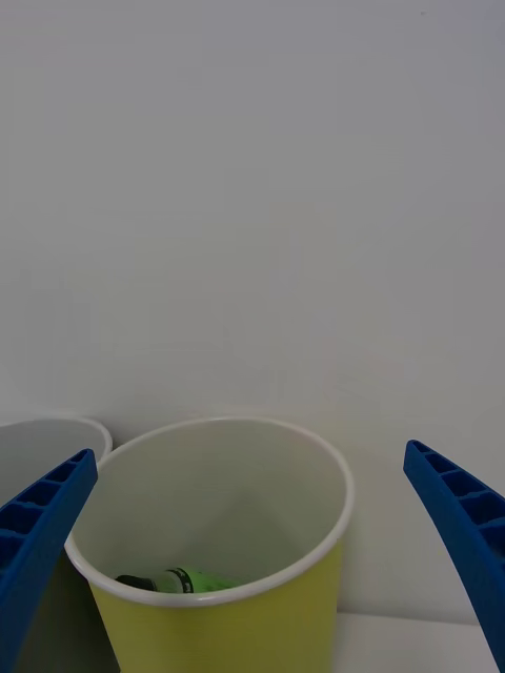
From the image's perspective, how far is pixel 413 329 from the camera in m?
0.339

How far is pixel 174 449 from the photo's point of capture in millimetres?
389

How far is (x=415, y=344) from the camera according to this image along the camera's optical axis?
1.124 ft

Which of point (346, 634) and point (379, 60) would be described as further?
point (346, 634)

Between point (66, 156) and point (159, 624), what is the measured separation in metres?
0.352

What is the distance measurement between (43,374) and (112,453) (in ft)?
0.441

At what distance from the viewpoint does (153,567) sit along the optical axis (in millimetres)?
358

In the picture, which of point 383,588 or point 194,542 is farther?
point 383,588

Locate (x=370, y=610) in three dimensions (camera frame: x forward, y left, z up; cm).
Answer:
(44.3, -13.0, -29.6)

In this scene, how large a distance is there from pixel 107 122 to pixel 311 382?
0.278 metres

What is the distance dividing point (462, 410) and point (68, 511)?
331mm

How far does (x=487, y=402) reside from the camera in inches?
13.63

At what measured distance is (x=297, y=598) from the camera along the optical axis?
23.2cm

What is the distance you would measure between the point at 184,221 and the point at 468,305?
0.241 m

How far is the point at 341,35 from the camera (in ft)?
0.930

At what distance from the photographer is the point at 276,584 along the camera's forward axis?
0.215 meters

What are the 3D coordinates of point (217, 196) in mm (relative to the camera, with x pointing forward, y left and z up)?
(336, 28, 115)

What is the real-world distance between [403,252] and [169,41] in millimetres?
239

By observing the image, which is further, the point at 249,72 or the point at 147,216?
the point at 147,216

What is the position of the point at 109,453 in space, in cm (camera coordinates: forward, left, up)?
(35.2, 12.1, -10.0)

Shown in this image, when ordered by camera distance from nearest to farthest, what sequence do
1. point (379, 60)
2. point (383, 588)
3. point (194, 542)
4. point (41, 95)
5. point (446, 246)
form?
point (379, 60), point (446, 246), point (41, 95), point (194, 542), point (383, 588)

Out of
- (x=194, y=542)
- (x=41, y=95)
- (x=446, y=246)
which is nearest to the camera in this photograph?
(x=446, y=246)

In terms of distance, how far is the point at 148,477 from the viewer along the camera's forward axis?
376 millimetres
